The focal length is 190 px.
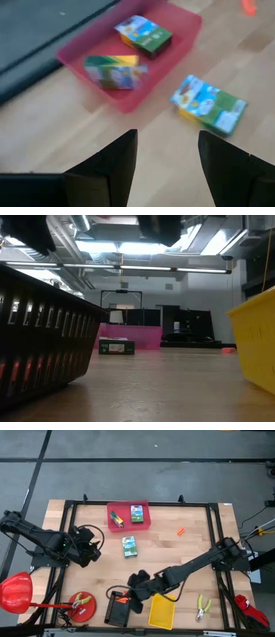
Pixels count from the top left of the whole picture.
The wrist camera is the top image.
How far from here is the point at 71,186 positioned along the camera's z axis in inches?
1.44

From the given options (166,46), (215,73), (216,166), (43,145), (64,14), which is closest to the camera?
(216,166)

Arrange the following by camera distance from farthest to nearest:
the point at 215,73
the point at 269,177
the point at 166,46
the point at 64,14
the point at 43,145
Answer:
1. the point at 64,14
2. the point at 166,46
3. the point at 215,73
4. the point at 43,145
5. the point at 269,177

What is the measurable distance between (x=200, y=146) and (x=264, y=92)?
1.101 ft

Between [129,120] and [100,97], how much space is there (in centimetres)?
8.4

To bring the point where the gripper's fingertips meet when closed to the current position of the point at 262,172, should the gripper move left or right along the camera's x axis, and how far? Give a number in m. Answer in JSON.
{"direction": "right", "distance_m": 0.023}

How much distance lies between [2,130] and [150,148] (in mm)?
292

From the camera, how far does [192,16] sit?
387mm

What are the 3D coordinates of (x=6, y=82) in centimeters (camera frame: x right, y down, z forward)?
(-29.2, -4.7, 43.3)

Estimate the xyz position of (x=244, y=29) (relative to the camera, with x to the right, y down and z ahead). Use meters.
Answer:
(0.263, -0.181, 0.437)

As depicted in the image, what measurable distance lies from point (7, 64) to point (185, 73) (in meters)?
0.42

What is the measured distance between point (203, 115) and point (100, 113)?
7.72 inches

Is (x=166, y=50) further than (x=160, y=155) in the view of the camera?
Yes

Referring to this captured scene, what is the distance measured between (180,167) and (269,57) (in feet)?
1.04

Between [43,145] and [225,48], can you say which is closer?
[43,145]

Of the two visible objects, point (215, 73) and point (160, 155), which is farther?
point (215, 73)

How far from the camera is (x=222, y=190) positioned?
0.07 meters

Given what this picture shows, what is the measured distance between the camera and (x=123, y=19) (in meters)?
0.46

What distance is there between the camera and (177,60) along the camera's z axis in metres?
0.40

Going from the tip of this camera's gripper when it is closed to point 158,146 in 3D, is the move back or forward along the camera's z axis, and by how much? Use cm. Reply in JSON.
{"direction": "forward", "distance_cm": 21.7}

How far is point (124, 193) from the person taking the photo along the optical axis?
0.08 meters

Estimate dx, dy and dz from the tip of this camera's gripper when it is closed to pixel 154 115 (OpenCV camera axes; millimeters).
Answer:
(14, 3, 247)

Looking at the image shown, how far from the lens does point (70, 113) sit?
0.38 meters

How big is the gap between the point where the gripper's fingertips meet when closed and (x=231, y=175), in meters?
0.04

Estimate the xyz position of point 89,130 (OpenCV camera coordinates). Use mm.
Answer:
(-91, 51, 356)

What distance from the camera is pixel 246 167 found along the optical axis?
6.1 centimetres

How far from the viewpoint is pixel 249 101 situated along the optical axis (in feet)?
1.14
